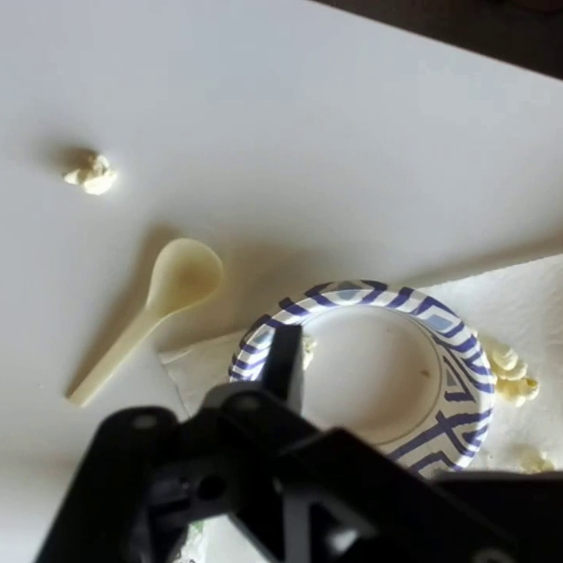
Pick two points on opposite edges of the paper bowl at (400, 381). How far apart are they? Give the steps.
Actual size ≈ 13.2 cm
Edge pixels: (274, 312), (490, 417)
Size in the image = √((490 − 274)² + (417 − 312)²) = 240 px
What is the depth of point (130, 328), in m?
0.330
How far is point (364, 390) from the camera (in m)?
0.355
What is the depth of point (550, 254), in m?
0.322
